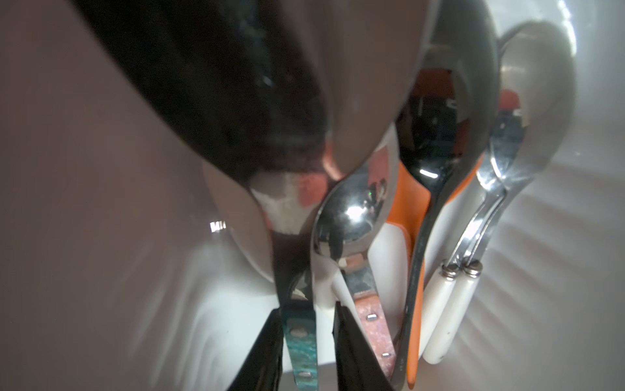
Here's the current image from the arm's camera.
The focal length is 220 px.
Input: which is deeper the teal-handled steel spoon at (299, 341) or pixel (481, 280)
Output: pixel (481, 280)
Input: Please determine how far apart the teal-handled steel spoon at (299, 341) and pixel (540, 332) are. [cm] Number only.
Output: 10.9
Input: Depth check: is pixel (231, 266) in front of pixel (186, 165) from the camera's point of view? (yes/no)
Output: No
